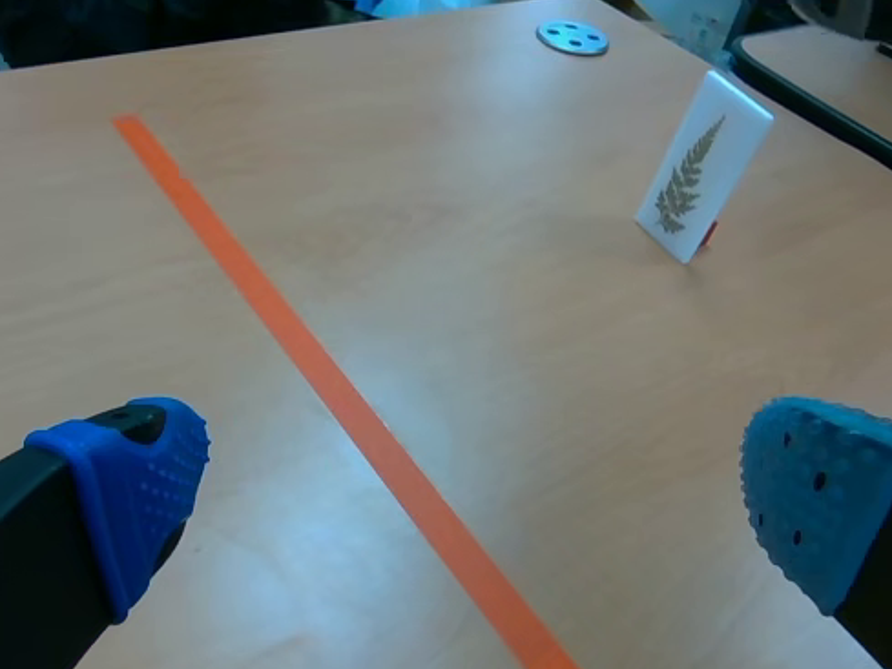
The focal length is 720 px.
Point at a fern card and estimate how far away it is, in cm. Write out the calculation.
Location: (723, 132)
Edge pixels: (657, 242), (743, 93)
Size in pixels = sqrt((743 - 657)**2 + (242 - 93)**2) = 172 px
True size ~ 10.7 cm
Depth = focal length * true size / size in pixels = 720 * 10.7 / 172 = 44.8 cm
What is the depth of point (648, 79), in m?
0.651
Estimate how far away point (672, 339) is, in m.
0.431
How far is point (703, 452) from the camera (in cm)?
37.9
